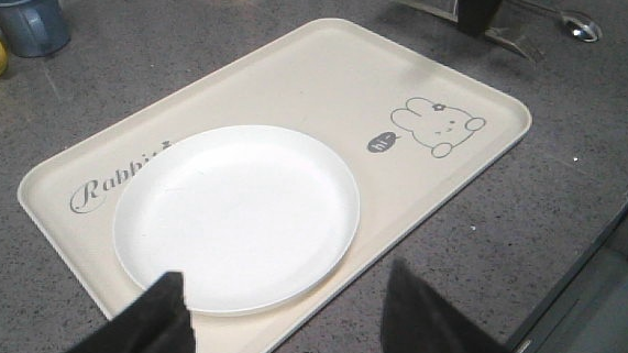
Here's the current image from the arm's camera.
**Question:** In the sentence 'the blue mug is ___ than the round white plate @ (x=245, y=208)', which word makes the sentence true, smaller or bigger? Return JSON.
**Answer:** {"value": "smaller"}

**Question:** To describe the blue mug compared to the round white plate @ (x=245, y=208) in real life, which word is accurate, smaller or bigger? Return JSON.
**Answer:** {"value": "smaller"}

